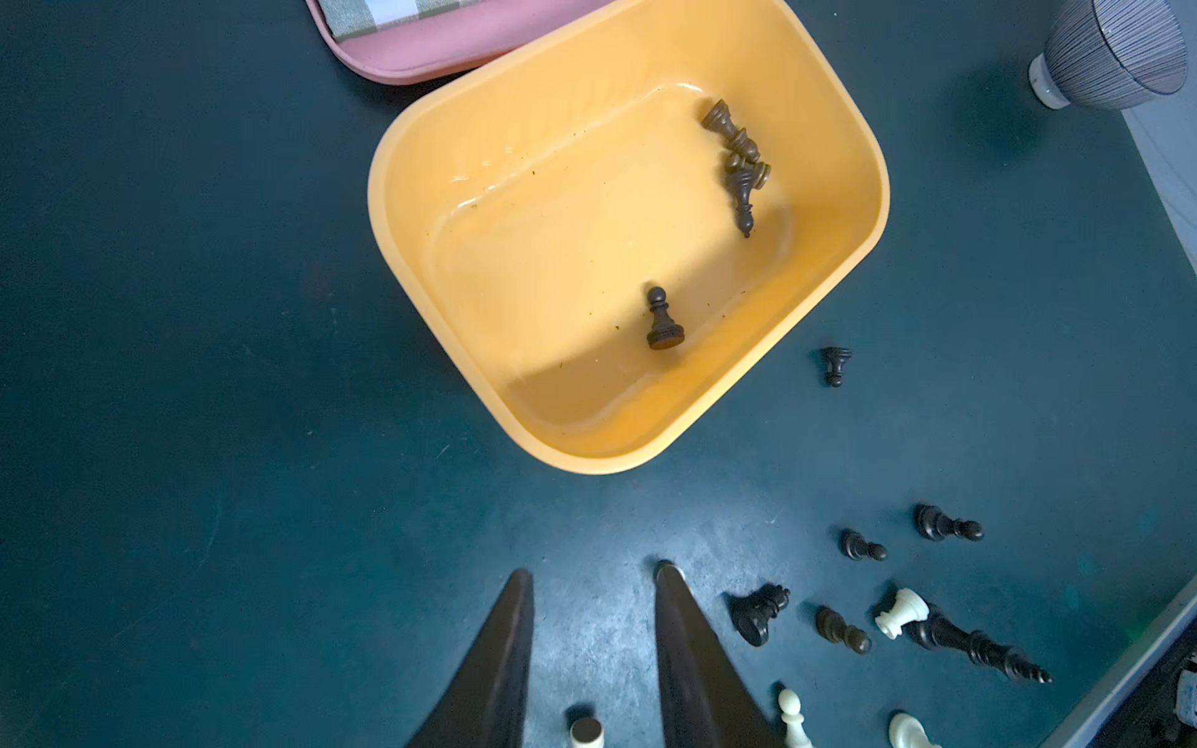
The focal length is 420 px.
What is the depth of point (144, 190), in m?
0.192
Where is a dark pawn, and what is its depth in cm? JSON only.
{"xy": [937, 525], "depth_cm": 26.7}
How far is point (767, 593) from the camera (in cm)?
24.1
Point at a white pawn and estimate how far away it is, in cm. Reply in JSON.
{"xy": [908, 609], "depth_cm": 25.1}
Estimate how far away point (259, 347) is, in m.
0.195
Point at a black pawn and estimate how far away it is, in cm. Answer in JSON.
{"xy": [667, 333], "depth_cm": 23.9}
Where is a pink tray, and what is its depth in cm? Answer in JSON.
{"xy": [442, 45], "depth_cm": 23.2}
